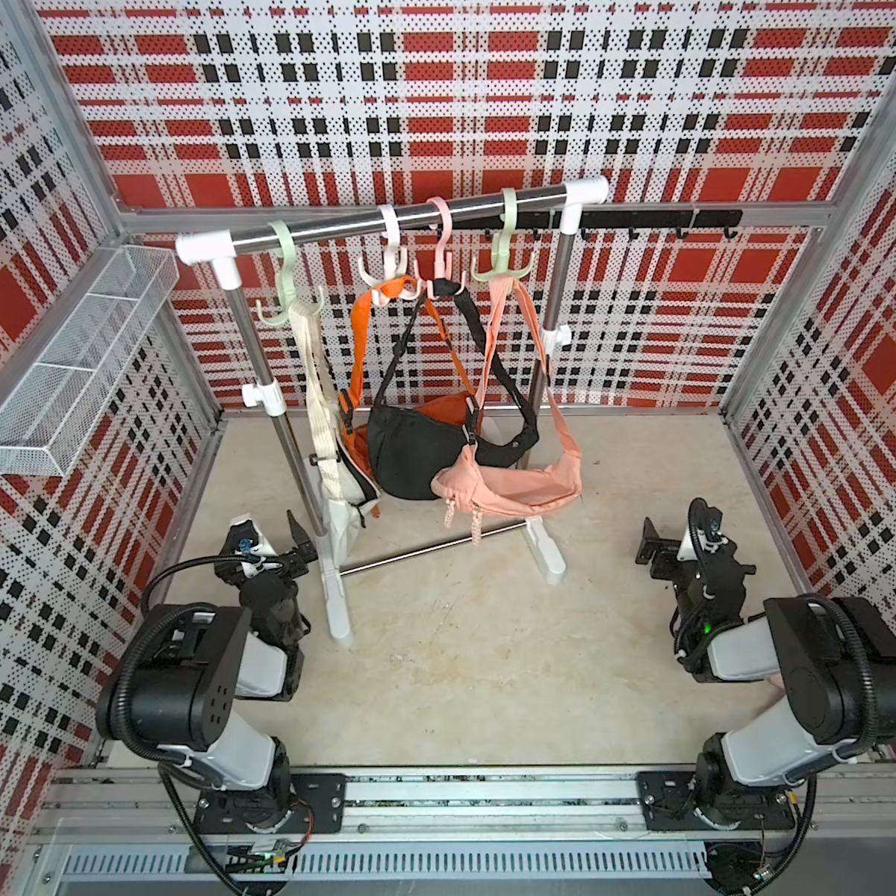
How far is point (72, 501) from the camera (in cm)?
82.5
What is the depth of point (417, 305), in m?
0.673
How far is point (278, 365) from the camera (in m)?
1.191
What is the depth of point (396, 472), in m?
0.883
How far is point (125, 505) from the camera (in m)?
0.960
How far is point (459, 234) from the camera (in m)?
0.962
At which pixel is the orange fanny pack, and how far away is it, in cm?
(358, 434), 82.9 cm
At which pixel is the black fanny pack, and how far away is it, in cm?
(408, 451), 83.4 cm
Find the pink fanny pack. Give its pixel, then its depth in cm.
(476, 484), 80.1 cm
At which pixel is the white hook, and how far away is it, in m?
(393, 261), 0.647 m
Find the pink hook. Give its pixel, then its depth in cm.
(443, 268), 64.9 cm
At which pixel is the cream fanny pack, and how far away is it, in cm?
(341, 487), 74.1 cm
